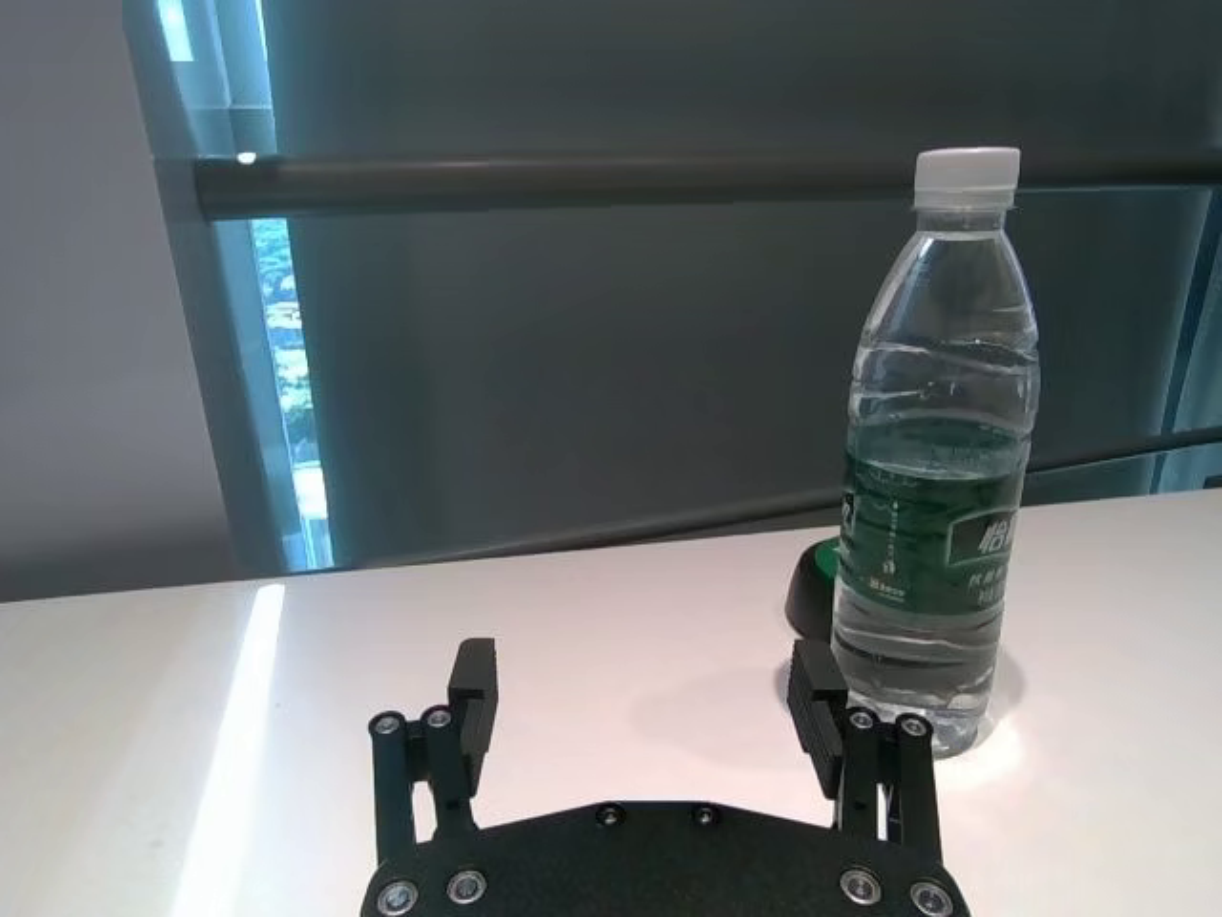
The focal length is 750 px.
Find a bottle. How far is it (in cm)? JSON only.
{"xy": [944, 396], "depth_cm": 25.1}
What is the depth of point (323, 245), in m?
0.806
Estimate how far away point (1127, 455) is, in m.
0.999
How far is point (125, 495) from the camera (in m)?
0.464
